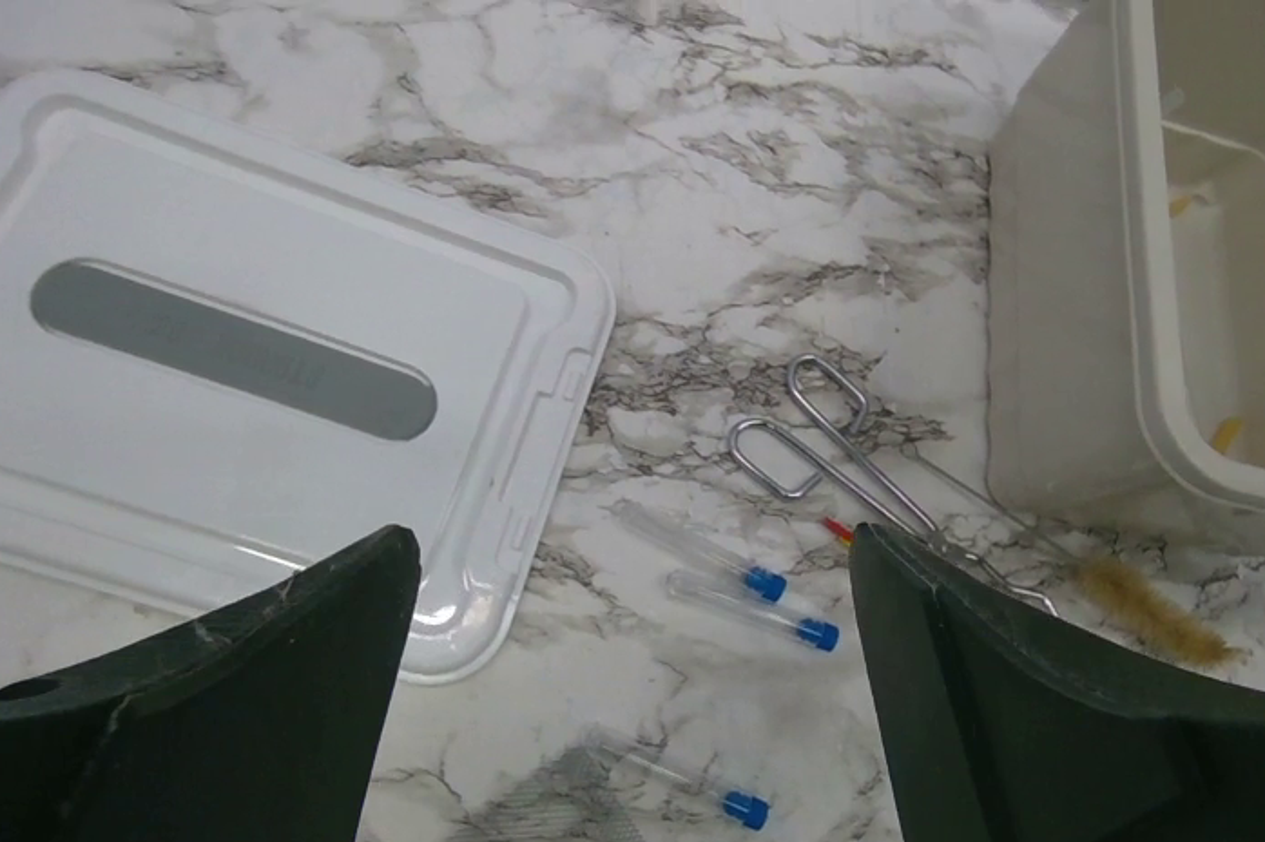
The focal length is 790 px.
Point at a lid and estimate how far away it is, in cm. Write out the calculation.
Pixel: (229, 361)
Endpoints: (150, 602), (302, 153)
Size in the image = sqrt((302 - 150)**2 + (602 - 153)**2) = 474 px
Real size ~ 21.2 cm
Depth = focal length * real size / size in the image = 790 * 21.2 / 474 = 35.3 cm
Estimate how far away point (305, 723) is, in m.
0.101
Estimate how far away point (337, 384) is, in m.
0.341
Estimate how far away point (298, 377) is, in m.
0.338
